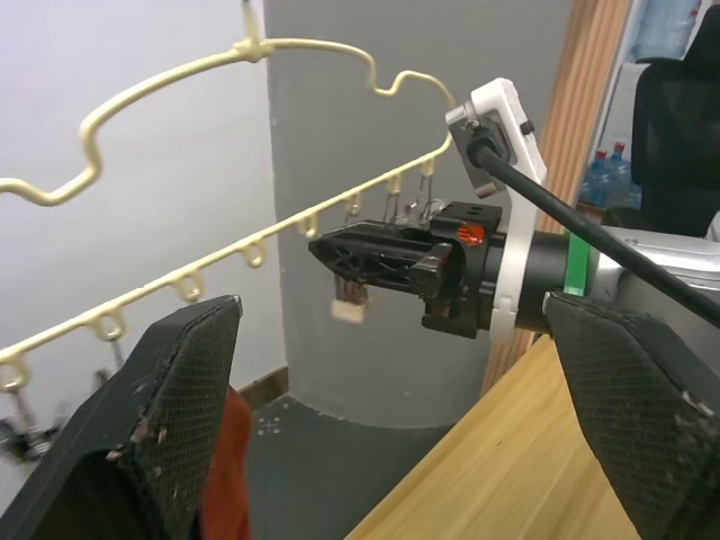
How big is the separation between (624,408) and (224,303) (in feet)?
0.26

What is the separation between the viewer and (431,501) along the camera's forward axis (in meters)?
0.37

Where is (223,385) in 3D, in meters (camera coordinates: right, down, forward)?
(-0.028, 0.025, 0.092)

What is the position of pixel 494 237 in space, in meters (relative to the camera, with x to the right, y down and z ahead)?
(0.062, -0.013, 0.198)

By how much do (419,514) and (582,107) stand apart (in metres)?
0.40

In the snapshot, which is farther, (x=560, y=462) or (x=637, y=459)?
(x=560, y=462)

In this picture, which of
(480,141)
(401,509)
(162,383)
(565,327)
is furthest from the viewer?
(401,509)

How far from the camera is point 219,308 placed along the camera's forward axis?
0.305 feet

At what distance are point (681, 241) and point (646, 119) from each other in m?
1.05

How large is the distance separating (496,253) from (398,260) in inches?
1.71

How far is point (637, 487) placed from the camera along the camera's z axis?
70mm

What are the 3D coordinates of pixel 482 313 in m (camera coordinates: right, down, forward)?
(0.057, 0.021, 0.200)

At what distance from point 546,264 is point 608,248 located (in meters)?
0.05

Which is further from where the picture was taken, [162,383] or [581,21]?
[581,21]

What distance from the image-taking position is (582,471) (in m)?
0.40

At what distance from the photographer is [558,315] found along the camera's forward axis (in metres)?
0.10

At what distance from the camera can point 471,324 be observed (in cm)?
20.6

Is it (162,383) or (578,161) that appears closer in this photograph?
(162,383)

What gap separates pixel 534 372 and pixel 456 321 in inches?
13.69

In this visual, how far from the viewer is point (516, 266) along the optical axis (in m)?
0.19

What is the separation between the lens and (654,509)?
2.62 inches

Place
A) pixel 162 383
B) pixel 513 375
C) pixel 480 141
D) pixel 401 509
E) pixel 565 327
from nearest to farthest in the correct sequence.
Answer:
pixel 162 383, pixel 565 327, pixel 480 141, pixel 401 509, pixel 513 375

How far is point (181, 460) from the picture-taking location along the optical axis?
68 mm
